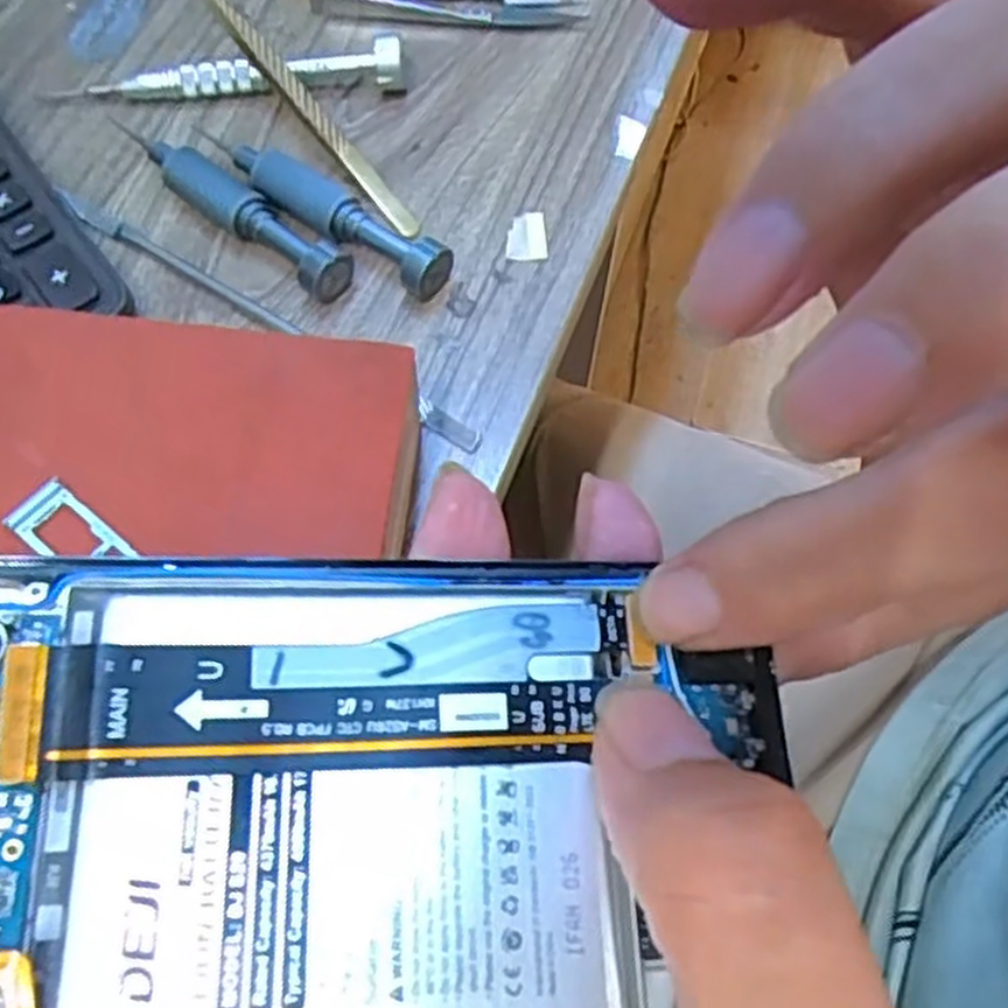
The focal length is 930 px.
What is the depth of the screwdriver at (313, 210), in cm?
30.8
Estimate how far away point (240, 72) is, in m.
0.325
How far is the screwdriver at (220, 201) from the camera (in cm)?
30.8
